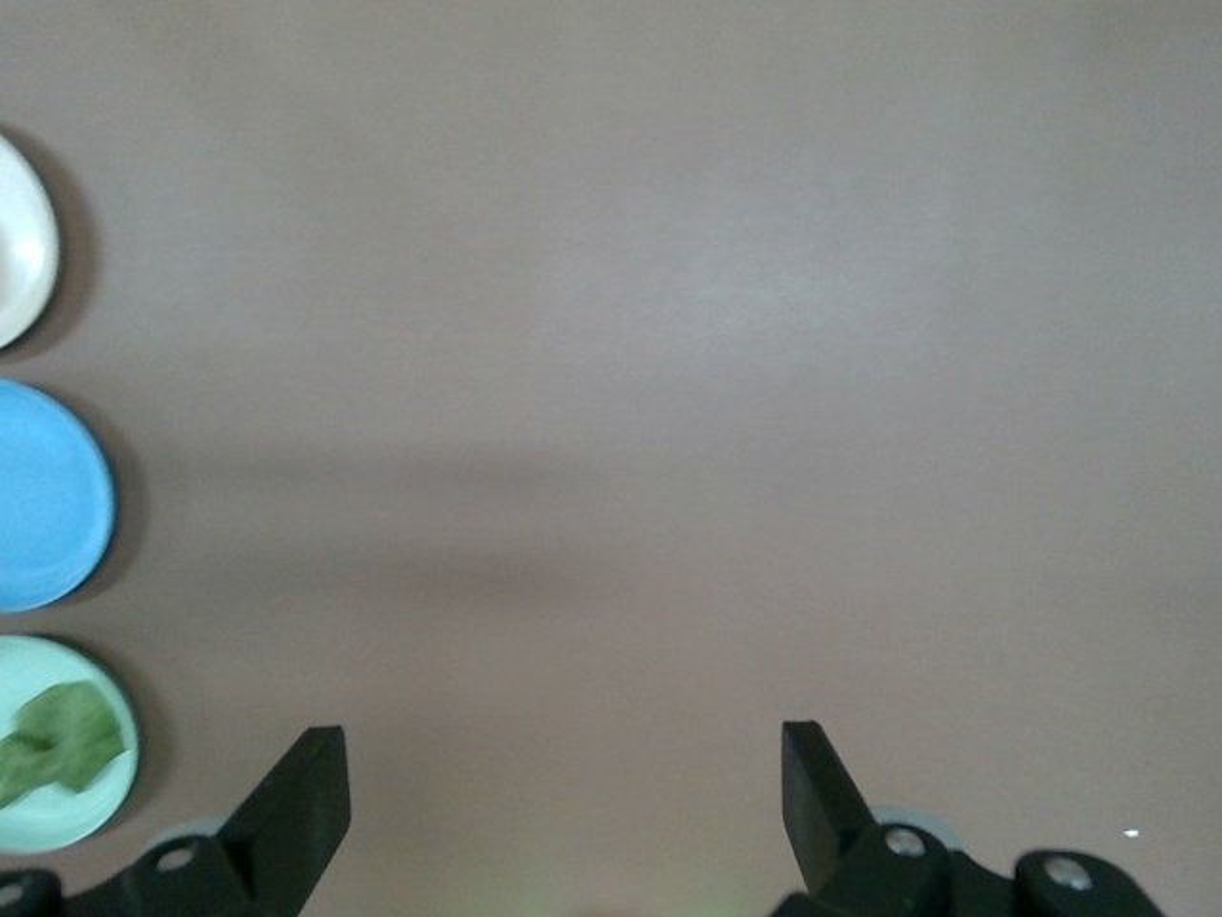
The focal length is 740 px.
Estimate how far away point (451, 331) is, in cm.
61.3
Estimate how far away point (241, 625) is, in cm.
65.2
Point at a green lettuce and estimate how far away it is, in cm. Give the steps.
Position in the image: (65, 740)
Edges: (45, 692), (64, 788)
Size in the image = √((64 − 45)² + (788 − 692)²) = 98 px
Real size ≈ 8.5 cm
Depth = focal length × real size / size in the image = 740 × 8.5 / 98 = 64.2 cm
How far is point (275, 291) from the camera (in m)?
0.610
